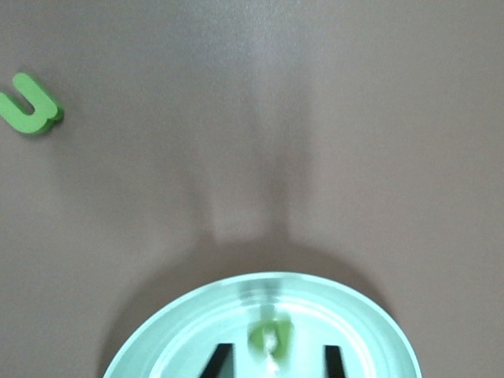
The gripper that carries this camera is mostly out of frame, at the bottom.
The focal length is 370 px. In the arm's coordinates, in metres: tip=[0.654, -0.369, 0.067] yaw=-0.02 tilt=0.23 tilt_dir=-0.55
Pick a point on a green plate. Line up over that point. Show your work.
Green plate: pixel (280, 317)
Going straight down, the gripper lands at: (263, 315)
Offset right in the picture: about 0.011 m
Offset up in the picture: about -0.002 m
Picture right, in the arm's axes = (cos(yaw), sin(yaw)) = (cos(-0.02), sin(-0.02)) = (1.000, -0.020)
Picture up, in the arm's axes = (-sin(yaw), cos(yaw)) = (0.020, 1.000)
Move = offset right * picture right + offset up * picture up = 0.011 * (1.000, -0.020) + (-0.002) * (0.020, 1.000) = (0.011, -0.002) m
Target = tip + move = (0.654, -0.369) + (0.011, -0.002) = (0.665, -0.371) m
Length of the move = sqrt(0.011^2 + (-0.002)^2) = 0.011 m
Lined up before the move (within 0.02 m)? 0.011 < 0.02, so yes
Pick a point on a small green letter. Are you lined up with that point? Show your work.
Small green letter: pixel (46, 113)
Going straight down, the gripper lands at: (263, 315)
Offset right in the picture: about -0.103 m
Offset up in the picture: about 0.119 m
Picture right, in the arm's axes = (cos(yaw), sin(yaw)) = (cos(-0.02), sin(-0.02)) = (1.000, -0.020)
Picture up, in the arm's axes = (-sin(yaw), cos(yaw)) = (0.020, 1.000)
Move = offset right * picture right + offset up * picture up = -0.103 * (1.000, -0.020) + 0.119 * (0.020, 1.000) = (-0.101, 0.121) m
Target = tip + move = (0.654, -0.369) + (-0.101, 0.121) = (0.553, -0.248) m
Length of the move = sqrt((-0.101)^2 + 0.121^2) = 0.158 m
Lined up (within 0.02 m)? 0.158 >= 0.02, so no
